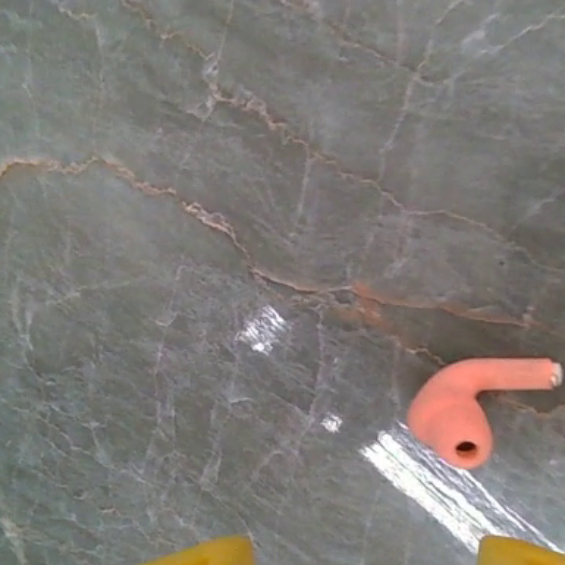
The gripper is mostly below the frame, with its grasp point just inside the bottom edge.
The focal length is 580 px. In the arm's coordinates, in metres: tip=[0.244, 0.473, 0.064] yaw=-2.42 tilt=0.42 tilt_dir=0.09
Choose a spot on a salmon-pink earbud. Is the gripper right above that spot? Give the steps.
Salmon-pink earbud: pixel (448, 421)
Spot straight below the gripper: (427, 465)
Gap right in the image ~ 0.007 m
Gap up in the image ~ 0.017 m
Image right, in the arm's axes = (cos(yaw), sin(yaw)) = (cos(-2.42), sin(-2.42)) = (-0.751, -0.661)
Image up, in the arm's axes = (-sin(yaw), cos(yaw)) = (0.661, -0.751)
Move = gap right * image right + gap up * image up = 0.007 * (-0.751, -0.661) + 0.017 * (0.661, -0.751) = (0.006, -0.017) m
Target = tip + move = (0.244, 0.473) + (0.006, -0.017) = (0.250, 0.456) m
Length of the move = sqrt(0.006**2 + (-0.017)**2) = 0.018 m
Lined up (within 0.02 m)? 0.018 < 0.02, so yes
